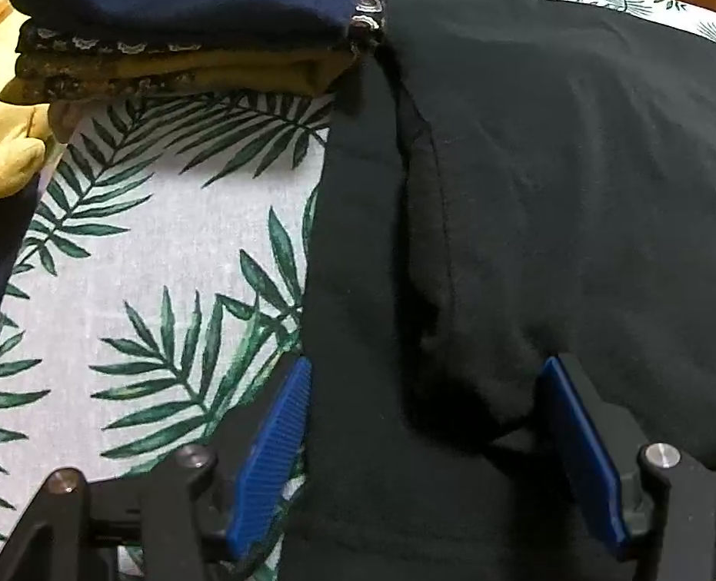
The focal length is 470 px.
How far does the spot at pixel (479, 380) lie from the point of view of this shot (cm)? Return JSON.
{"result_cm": 11.7}
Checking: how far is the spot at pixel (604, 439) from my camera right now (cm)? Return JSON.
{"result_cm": 7.8}
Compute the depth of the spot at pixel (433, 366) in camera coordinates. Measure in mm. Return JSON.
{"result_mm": 121}
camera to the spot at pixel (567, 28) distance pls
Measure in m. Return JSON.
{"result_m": 0.236}
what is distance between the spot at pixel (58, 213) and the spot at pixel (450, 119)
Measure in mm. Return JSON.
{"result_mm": 166}
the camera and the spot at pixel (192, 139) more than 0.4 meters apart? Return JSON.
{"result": false}
